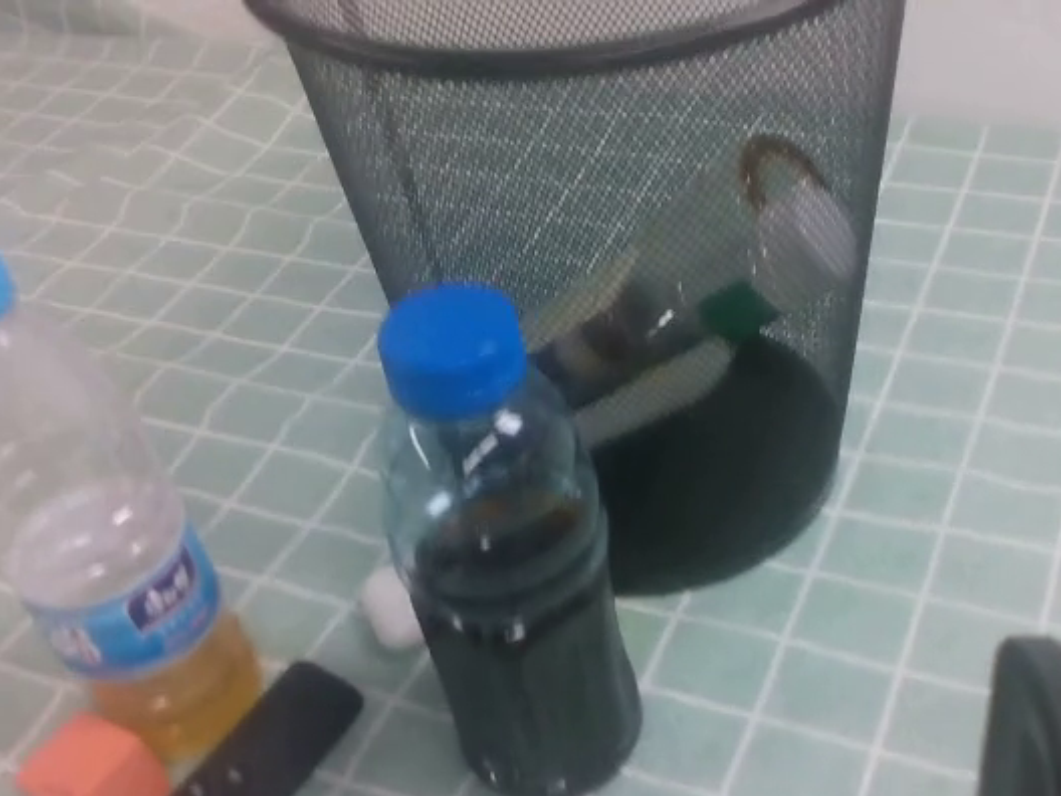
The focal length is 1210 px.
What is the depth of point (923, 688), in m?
0.487
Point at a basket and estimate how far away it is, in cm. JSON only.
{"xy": [503, 135], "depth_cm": 38.8}
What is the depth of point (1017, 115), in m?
0.755
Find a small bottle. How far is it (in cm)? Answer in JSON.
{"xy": [495, 513], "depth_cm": 36.1}
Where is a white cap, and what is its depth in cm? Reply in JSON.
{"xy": [386, 604], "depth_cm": 51.5}
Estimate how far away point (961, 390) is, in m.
0.608
